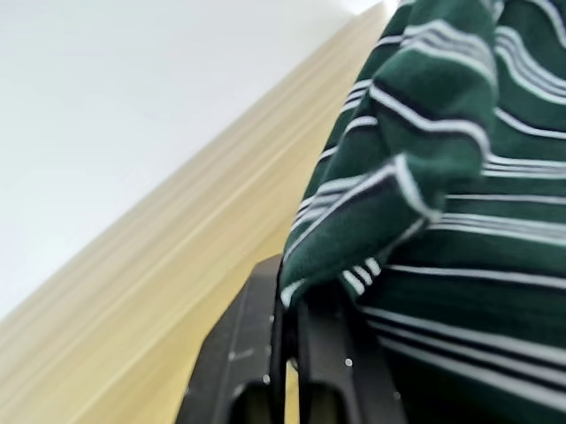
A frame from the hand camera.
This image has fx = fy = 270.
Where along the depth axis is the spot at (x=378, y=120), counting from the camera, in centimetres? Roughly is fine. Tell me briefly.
The z-distance from the camera to the spot at (x=378, y=120) is 6 centimetres.
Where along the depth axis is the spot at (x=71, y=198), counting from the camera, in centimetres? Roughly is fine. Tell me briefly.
The z-distance from the camera to the spot at (x=71, y=198) is 46 centimetres.
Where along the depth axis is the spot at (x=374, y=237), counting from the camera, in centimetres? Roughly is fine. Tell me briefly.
The z-distance from the camera to the spot at (x=374, y=237) is 6 centimetres.
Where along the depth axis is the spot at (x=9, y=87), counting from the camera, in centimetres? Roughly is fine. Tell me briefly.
The z-distance from the camera to the spot at (x=9, y=87) is 37 centimetres.
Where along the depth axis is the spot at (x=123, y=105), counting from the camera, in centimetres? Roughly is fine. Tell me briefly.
The z-distance from the camera to the spot at (x=123, y=105) is 45 centimetres.
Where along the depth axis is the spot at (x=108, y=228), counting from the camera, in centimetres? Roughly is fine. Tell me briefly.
The z-distance from the camera to the spot at (x=108, y=228) is 50 centimetres.
